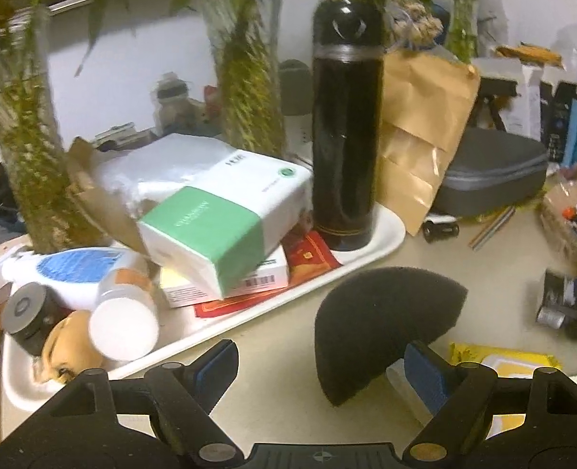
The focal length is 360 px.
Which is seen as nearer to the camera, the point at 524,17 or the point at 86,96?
the point at 86,96

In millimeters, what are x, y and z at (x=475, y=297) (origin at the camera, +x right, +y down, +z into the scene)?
(174, 57, 294)

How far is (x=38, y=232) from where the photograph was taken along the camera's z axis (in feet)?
1.07

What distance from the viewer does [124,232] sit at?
31.4 centimetres

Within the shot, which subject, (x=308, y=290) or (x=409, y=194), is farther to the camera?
(x=409, y=194)

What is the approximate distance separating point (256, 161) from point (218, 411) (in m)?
0.22

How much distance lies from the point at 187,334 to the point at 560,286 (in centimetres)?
31.6

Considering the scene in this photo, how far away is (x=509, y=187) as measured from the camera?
35.9 centimetres

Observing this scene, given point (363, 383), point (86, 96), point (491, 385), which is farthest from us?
point (86, 96)

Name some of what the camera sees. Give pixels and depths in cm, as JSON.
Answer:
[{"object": "black flask", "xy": [347, 133], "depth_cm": 30.1}, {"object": "green-and-white tissue pack", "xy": [225, 228], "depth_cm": 25.8}, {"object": "black foam half-dome sponge", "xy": [380, 324], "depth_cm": 23.1}, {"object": "brown paper bag", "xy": [426, 137], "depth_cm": 36.2}, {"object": "white tray", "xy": [373, 243], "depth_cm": 36.8}]

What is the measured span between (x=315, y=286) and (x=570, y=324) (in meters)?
0.22

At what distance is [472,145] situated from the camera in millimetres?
400

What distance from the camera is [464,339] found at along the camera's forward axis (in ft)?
0.84

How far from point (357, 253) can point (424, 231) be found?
0.285ft

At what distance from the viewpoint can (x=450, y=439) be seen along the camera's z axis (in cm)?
5.8

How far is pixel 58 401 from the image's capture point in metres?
0.07

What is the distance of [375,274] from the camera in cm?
27.0

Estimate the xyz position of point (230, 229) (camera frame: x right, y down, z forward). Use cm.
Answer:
(-4.2, -0.4, 25.8)
